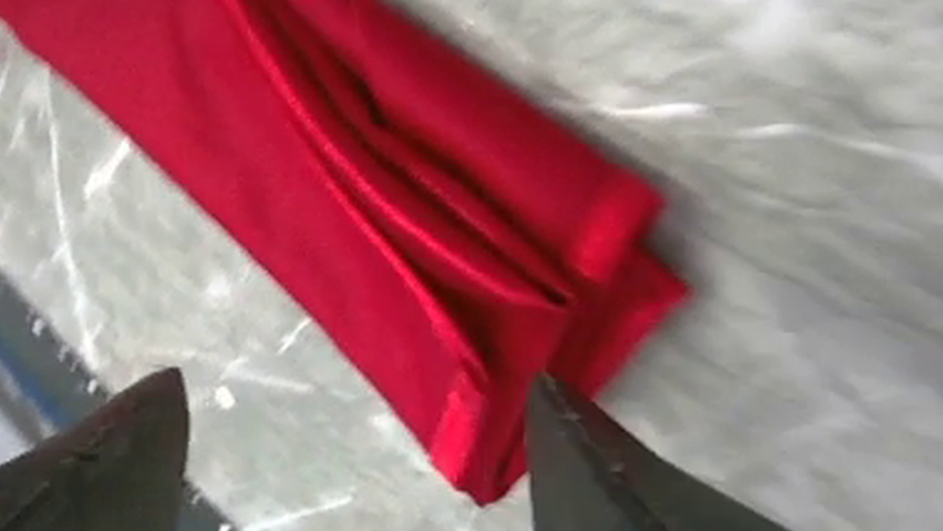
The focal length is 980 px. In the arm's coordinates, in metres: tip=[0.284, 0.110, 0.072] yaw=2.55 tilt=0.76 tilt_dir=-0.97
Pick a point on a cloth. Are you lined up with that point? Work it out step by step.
Cloth: pixel (452, 234)
Where the gripper would land if lowered vertically: (496, 292)
Error right in the picture ≈ -0.012 m
Error up in the picture ≈ 0.007 m
Picture right, in the arm's axes = (cos(yaw), sin(yaw)) = (cos(2.55), sin(2.55)) = (-0.830, 0.558)
Picture up, in the arm's axes = (-sin(yaw), cos(yaw)) = (-0.558, -0.830)
Move = error right * picture right + error up * picture up = -0.012 * (-0.830, 0.558) + 0.007 * (-0.558, -0.830) = (0.006, -0.013) m
Goal = tip + move = (0.284, 0.110) + (0.006, -0.013) = (0.290, 0.097) m
Distance to move = sqrt(0.006^2 + (-0.013)^2) = 0.014 m
Lined up (within 0.02 m)? 0.014 < 0.02, so yes
